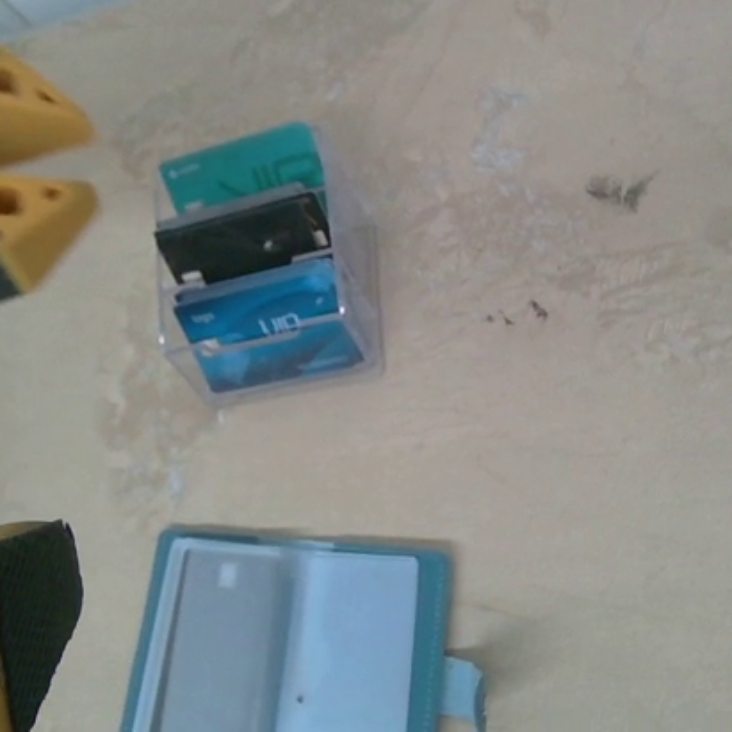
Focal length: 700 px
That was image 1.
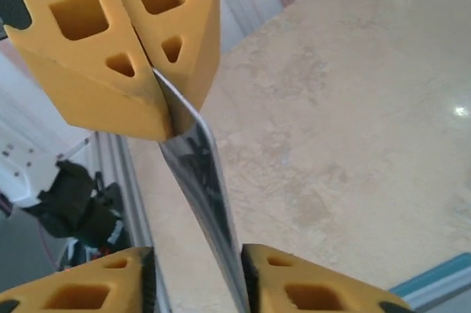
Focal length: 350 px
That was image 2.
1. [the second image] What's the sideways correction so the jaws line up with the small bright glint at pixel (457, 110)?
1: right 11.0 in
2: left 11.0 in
1
